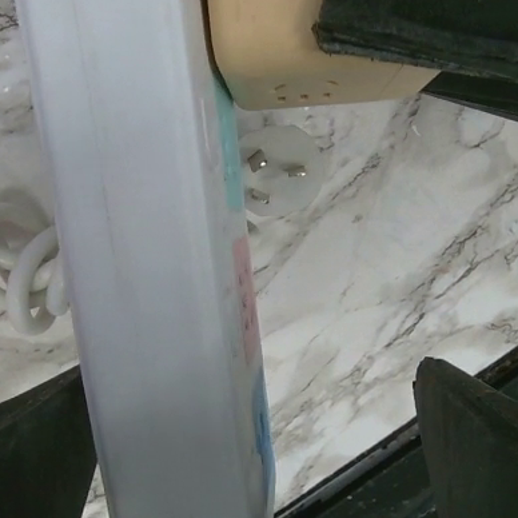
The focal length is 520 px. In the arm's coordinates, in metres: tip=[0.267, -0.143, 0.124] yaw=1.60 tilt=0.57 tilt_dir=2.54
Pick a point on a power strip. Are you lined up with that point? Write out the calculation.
Power strip: pixel (146, 315)
Where the gripper would land: (192, 256)
Offset right in the picture ≈ -0.033 m
Offset up in the picture ≈ 0.038 m, after correcting for the viewing angle (in raw pixels, the point is below the landing spot)
Picture right, in the arm's axes = (cos(yaw), sin(yaw)) = (cos(1.60), sin(1.60)) = (-0.029, 1.000)
Picture up, in the arm's axes = (-sin(yaw), cos(yaw)) = (-1.000, -0.029)
Move = offset right × picture right + offset up × picture up = -0.033 × (-0.029, 1.000) + 0.038 × (-1.000, -0.029) = (-0.037, -0.034) m
New position = tip + move = (0.267, -0.143) + (-0.037, -0.034) = (0.230, -0.177) m
Distance to move = √((-0.037)² + (-0.034)²) = 0.050 m
Lined up (within 0.02 m)? 0.050 ≥ 0.02, so no
